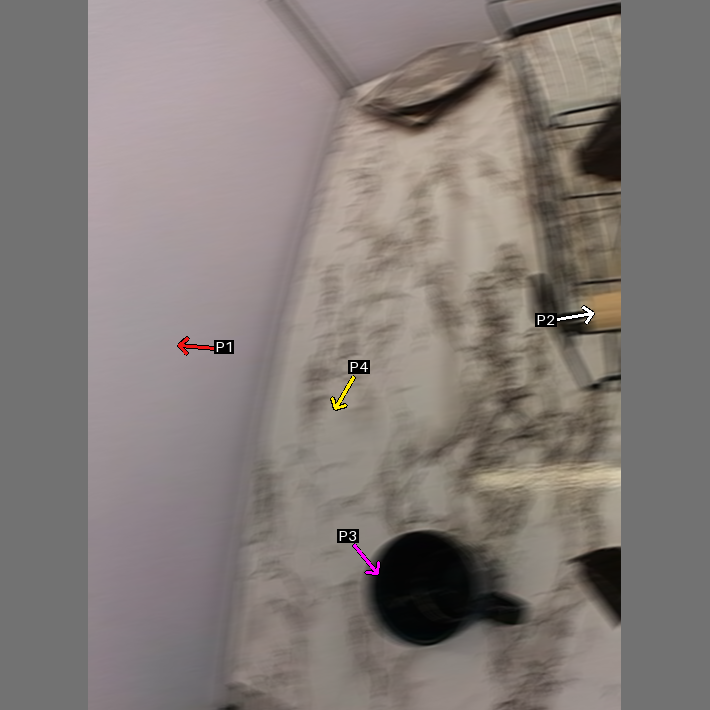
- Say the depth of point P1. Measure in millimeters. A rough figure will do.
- 507 millimetres
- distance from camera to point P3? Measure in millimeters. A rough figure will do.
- 319 millimetres
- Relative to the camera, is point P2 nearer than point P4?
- yep
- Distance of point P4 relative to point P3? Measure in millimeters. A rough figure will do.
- 233 millimetres
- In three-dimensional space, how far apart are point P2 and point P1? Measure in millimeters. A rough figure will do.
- 449 millimetres
